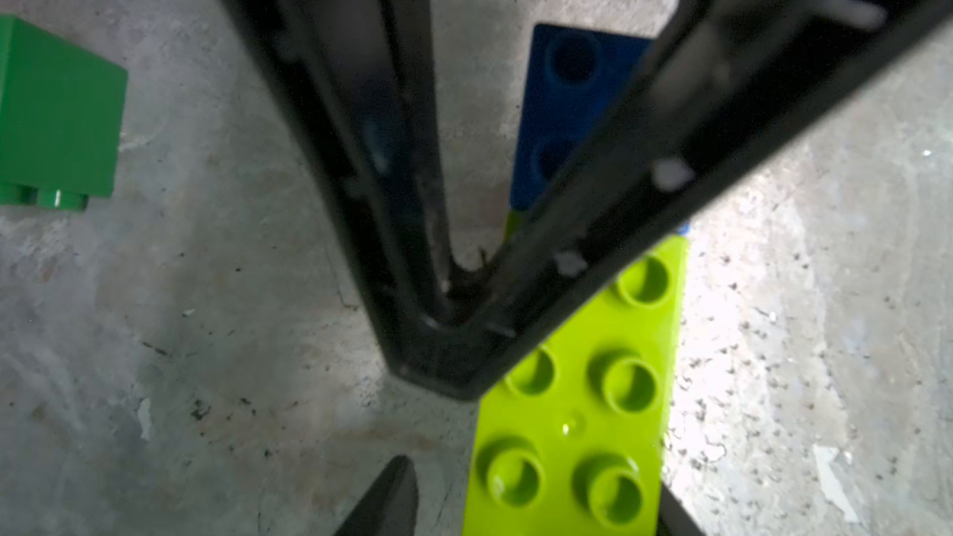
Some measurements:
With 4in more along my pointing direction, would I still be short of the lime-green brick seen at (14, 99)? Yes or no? No
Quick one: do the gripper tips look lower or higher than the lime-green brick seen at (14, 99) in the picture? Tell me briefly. In the picture, the gripper tips appear lower than the lime-green brick seen at (14, 99).
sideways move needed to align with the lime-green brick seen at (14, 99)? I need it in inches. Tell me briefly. 5.0in left.
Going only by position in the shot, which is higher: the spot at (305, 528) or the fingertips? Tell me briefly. The fingertips are higher in the shot.
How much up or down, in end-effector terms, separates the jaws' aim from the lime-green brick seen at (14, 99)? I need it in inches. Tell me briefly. Approximately 2.6in up.
